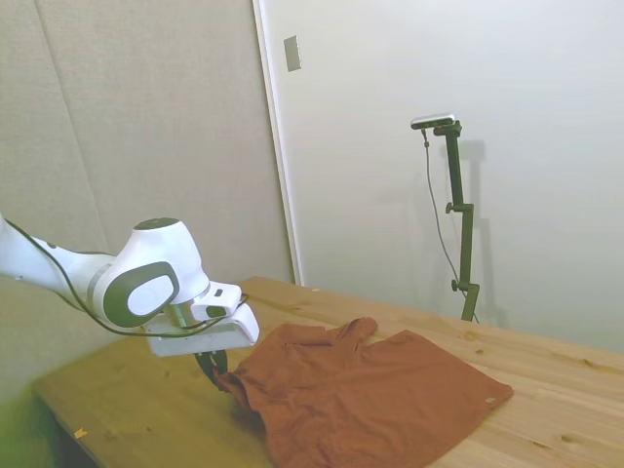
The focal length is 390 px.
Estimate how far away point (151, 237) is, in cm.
58.4
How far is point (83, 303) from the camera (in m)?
0.581
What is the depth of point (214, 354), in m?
0.712
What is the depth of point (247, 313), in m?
0.678
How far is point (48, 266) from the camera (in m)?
0.563
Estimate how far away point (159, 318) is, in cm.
69.5
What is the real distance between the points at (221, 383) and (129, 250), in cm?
32.3
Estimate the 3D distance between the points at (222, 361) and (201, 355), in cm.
4.0
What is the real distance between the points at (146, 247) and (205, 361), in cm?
26.2
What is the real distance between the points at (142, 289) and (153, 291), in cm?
1.7
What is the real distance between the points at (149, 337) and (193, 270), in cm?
17.5
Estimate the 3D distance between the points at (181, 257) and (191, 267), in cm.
2.4
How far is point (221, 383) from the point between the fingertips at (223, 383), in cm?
1.5
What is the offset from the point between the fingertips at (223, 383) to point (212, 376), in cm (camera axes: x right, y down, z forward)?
-1.8, -2.0, -2.0
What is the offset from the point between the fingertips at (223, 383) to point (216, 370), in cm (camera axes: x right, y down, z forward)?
-0.6, -3.6, -2.8
